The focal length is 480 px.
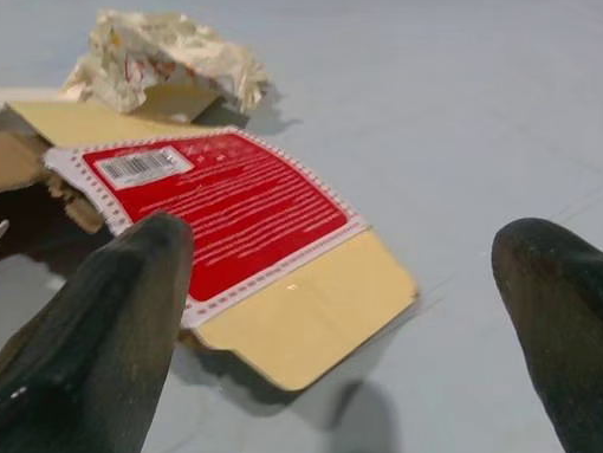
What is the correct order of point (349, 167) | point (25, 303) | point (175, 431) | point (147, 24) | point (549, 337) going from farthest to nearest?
point (147, 24) → point (349, 167) → point (25, 303) → point (175, 431) → point (549, 337)

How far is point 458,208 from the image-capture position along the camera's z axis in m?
0.222

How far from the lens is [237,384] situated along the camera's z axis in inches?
5.82

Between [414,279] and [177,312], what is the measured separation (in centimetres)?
10.7

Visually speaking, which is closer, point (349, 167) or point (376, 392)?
point (376, 392)

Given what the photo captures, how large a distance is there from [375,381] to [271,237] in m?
0.060

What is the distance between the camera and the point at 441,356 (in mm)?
157

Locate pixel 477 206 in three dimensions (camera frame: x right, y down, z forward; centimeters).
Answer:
(8.2, -1.0, 22.3)

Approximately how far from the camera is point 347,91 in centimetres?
32.8

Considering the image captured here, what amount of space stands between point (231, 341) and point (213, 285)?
0.066 ft

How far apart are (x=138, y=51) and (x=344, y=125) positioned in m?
0.123

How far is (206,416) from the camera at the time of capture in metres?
0.140

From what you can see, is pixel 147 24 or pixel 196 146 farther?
pixel 147 24

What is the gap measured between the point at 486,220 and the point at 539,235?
13.3 centimetres

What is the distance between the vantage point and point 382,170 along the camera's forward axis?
24.8 centimetres

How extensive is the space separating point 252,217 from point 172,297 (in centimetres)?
8.9

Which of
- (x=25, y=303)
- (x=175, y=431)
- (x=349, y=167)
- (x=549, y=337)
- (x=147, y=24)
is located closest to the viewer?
(x=549, y=337)

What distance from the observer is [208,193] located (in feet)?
0.591

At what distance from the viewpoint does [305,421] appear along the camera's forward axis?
139 mm

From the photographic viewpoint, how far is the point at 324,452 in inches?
5.20

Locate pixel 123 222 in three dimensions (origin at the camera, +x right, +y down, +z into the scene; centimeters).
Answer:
(-5.9, -0.1, 15.8)

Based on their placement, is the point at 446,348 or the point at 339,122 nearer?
the point at 446,348

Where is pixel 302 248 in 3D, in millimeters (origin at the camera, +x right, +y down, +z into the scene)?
(0, 8, 173)
